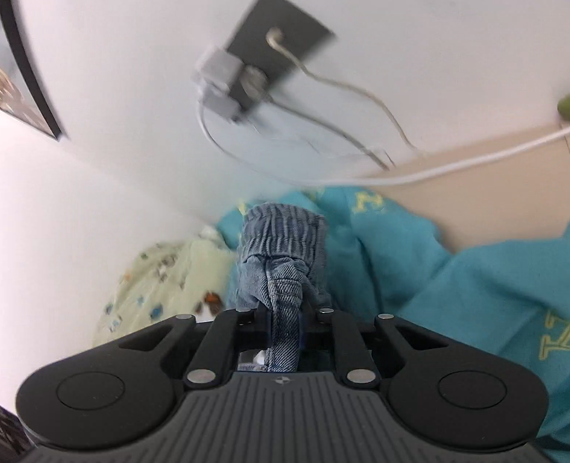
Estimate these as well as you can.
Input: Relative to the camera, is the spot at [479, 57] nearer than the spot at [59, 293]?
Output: Yep.
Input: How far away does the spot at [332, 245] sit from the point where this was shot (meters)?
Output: Approx. 0.285 m.
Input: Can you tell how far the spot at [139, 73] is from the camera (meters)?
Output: Approx. 0.342 m.
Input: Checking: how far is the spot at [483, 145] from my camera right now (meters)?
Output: Approx. 0.244 m.
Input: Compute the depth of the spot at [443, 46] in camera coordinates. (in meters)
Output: Approx. 0.169 m.
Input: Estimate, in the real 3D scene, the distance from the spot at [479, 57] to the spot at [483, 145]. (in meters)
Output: Approx. 0.118 m.
